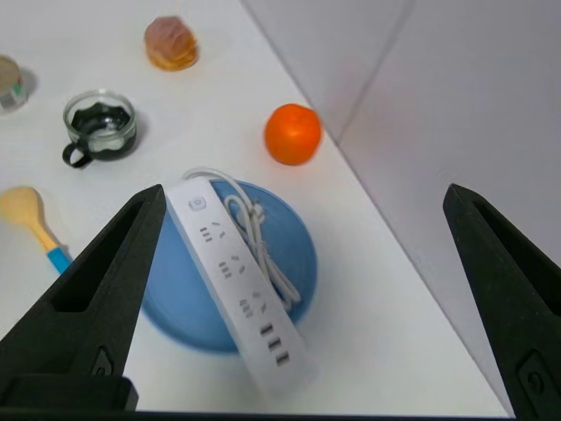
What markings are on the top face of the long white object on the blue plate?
Dark socket slots in a row
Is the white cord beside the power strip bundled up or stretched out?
The white cord is bundled up.
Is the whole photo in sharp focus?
No, the photo is somewhat soft and blurry.
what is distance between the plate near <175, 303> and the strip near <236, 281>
7.7 cm.
